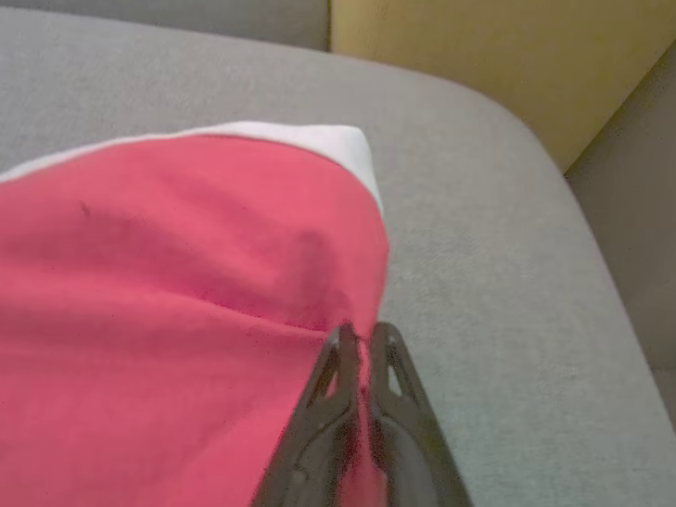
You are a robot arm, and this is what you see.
Prompt: I'm trying to figure out if the spot at pixel x=515, y=106 or the spot at pixel x=485, y=201 is closer to the camera. Which?
Response: the spot at pixel x=485, y=201

Prompt: Of the spot at pixel x=605, y=435 and the spot at pixel x=591, y=32, which lies nearer to the camera?
Response: the spot at pixel x=605, y=435

Prompt: What's farther from the viewpoint: the spot at pixel x=604, y=444 or the spot at pixel x=492, y=500?
Response: the spot at pixel x=604, y=444

Prompt: Give an estimate of the distance between the spot at pixel x=604, y=444 and the spot at pixel x=185, y=1. In inches, please. Roughly is fine.
Response: 18 inches

Prompt: The spot at pixel x=185, y=1 closer than 38 inches to the lens?
Response: yes

Prompt: what is distance between the spot at pixel x=492, y=500 and the spot at pixel x=485, y=201
In inches, please. Roughly is fine.
Response: 7 inches

